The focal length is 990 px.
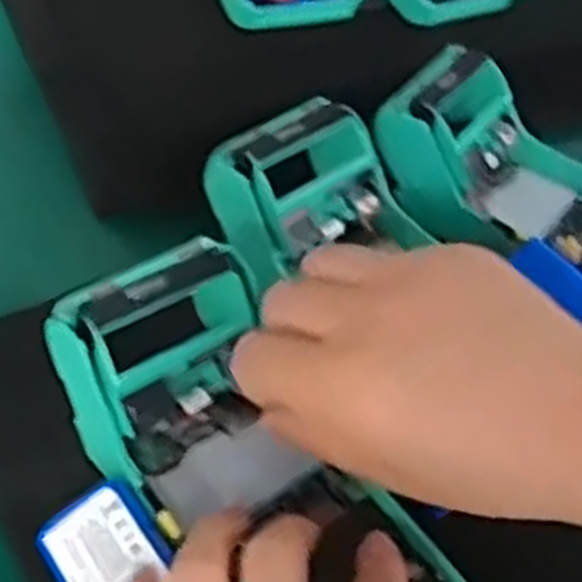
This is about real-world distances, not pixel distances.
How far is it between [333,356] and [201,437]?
10.1 centimetres

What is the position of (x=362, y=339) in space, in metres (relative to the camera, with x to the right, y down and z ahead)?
(0.021, 0.014, 0.299)

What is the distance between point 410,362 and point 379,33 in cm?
32.4

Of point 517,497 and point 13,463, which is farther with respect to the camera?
point 13,463

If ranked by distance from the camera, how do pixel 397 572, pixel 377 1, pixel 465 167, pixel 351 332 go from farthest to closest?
pixel 377 1, pixel 465 167, pixel 397 572, pixel 351 332

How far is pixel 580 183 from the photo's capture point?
20.33 inches

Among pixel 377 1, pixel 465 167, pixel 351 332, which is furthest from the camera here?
pixel 377 1

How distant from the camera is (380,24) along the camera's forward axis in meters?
0.570

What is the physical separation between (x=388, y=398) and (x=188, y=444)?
0.108 meters

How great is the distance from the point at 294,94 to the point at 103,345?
277mm

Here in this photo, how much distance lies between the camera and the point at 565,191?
0.518m

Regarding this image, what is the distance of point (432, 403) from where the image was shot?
29.9cm

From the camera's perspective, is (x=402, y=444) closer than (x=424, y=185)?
Yes

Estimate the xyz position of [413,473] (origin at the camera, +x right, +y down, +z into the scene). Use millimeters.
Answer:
(37, 55, 315)

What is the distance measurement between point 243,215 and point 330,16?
157 millimetres

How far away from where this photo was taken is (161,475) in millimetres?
371

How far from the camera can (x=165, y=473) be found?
37.2 centimetres

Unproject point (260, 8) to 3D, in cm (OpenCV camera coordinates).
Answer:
(-1.6, -14.7, 50.9)

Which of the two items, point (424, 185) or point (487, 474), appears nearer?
point (487, 474)

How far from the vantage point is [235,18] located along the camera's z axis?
0.514 meters

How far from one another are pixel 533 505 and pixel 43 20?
406 millimetres

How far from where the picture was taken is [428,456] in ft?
1.009

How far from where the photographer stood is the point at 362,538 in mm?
352
